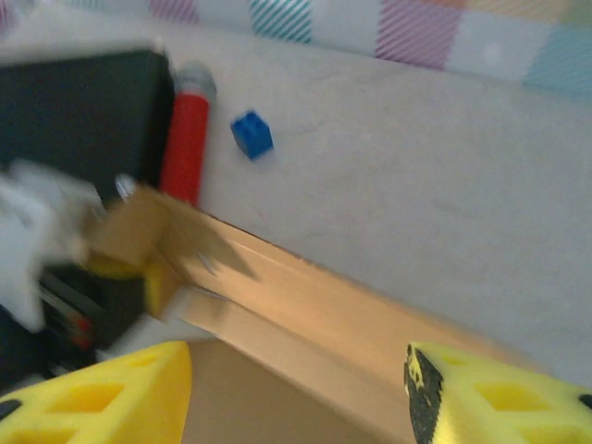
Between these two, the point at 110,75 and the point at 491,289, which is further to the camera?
the point at 110,75

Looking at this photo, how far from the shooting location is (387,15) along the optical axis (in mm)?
418

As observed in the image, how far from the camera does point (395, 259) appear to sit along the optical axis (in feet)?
1.167

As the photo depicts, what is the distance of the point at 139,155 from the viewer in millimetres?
360

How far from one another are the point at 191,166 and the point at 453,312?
0.297 metres

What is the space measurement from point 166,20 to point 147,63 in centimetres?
18.2

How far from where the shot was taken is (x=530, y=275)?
0.337m

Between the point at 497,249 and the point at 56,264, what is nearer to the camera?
the point at 56,264

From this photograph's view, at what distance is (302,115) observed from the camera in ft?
1.445

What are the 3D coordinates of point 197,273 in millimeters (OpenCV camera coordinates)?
(-81, 43, 314)

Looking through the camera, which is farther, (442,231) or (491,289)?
(442,231)

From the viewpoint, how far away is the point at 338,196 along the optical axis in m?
0.390

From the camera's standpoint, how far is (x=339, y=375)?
1.027ft

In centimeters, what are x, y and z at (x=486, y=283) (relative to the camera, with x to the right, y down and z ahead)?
(18.2, 5.6, 33.8)

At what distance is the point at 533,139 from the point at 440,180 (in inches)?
4.60

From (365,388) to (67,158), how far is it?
1.182 feet

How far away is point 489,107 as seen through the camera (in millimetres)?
417
